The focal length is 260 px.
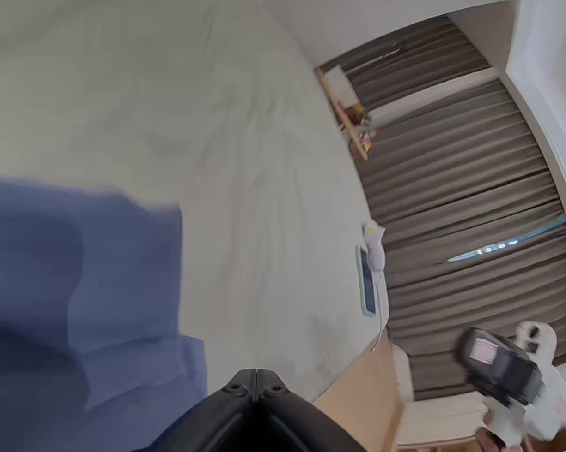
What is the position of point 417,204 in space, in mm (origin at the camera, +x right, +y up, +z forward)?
(1507, 276, 2724)

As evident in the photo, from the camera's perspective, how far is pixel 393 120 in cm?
301.1

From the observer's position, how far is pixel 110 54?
14.2 cm

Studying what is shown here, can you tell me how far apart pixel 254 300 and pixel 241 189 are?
0.102 metres

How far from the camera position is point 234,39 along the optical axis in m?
0.358

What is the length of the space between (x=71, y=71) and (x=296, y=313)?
0.288m

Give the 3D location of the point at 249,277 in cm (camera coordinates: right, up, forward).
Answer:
(-2.8, -4.4, 21.7)

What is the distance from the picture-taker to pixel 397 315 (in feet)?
8.718

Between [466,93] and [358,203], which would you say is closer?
[358,203]

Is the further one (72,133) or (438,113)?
(438,113)

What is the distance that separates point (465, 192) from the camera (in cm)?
245.8

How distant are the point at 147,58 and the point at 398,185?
3066 millimetres

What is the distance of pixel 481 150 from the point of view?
7.817 ft

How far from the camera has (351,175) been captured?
75.0 cm

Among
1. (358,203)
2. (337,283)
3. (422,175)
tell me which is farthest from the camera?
(422,175)

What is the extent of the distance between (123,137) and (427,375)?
328.8 cm

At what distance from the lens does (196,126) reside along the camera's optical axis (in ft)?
0.689

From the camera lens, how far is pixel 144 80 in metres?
0.168

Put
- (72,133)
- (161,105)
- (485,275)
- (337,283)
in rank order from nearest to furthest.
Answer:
(72,133) < (161,105) < (337,283) < (485,275)

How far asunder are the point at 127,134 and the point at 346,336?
0.382 m

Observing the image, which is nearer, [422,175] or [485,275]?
[485,275]

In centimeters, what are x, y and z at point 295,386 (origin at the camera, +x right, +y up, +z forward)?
(1.6, -16.0, 22.9)

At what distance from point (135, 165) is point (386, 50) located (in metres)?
4.007
